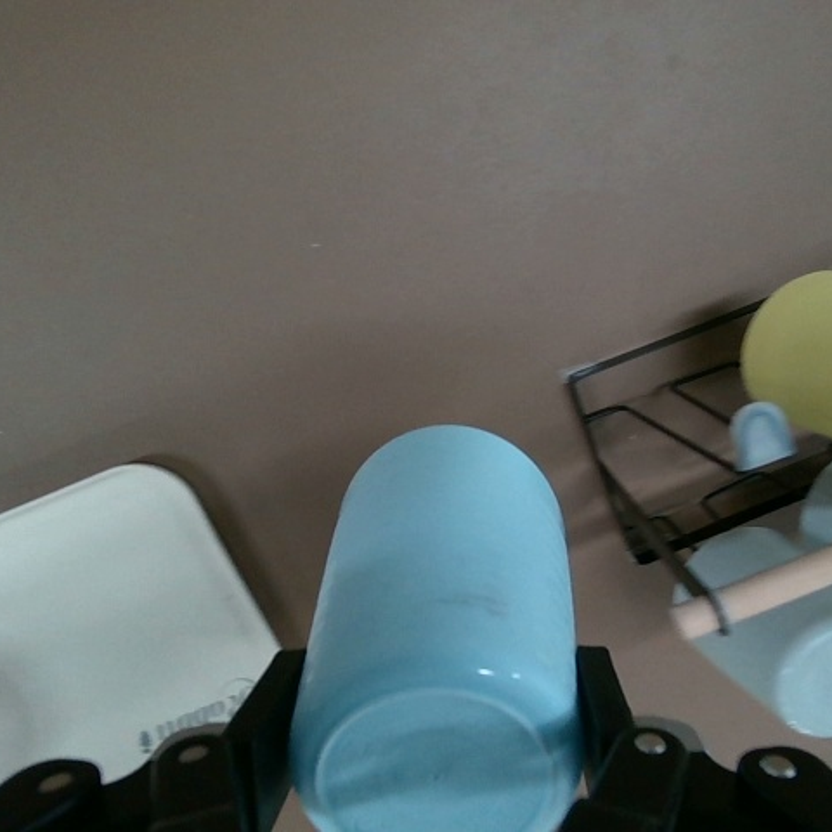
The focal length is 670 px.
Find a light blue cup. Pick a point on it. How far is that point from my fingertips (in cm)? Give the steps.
Where the fingertips would meet: at (443, 677), depth ≈ 16.4 cm
Light blue cup: at (435, 720), depth ≈ 12.4 cm
Ahead = object depth − fingertip depth = 12.4 − 16.4 = -4.0 cm
Right of the fingertips ≈ 0.1 cm
Down from the fingertips ≈ -0.7 cm
Distance = √(ahead² + right² + down²) = √((-4.0)² + 0.1² + (-0.7)²) = 4.1 cm
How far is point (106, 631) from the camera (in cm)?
41.1
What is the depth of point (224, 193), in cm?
35.7
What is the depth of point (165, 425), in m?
0.385
